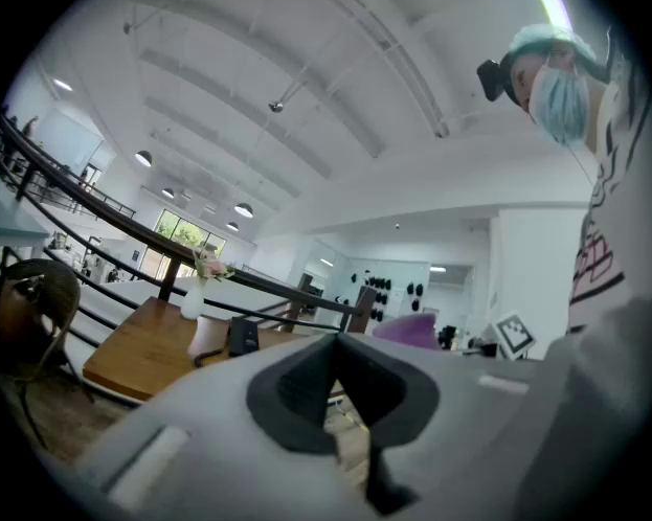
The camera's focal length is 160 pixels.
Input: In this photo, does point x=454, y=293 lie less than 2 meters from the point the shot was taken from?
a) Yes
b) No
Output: b) No
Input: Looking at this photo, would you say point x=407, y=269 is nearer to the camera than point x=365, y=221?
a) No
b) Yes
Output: a) No
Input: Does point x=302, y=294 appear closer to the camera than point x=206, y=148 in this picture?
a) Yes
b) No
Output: a) Yes
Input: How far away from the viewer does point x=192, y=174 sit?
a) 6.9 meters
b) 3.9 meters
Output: b) 3.9 meters
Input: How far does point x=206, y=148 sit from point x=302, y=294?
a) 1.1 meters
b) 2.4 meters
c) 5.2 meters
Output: c) 5.2 meters
